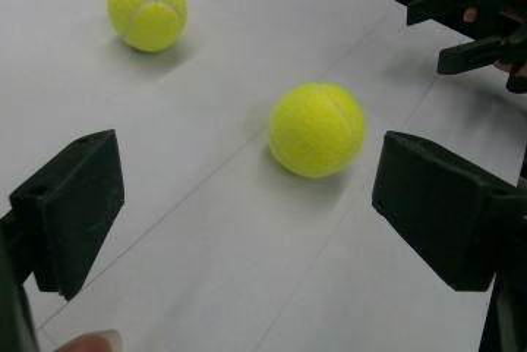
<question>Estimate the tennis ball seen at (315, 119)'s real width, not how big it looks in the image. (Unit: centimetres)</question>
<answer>6</answer>
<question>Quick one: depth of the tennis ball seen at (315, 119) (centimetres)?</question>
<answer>20</answer>
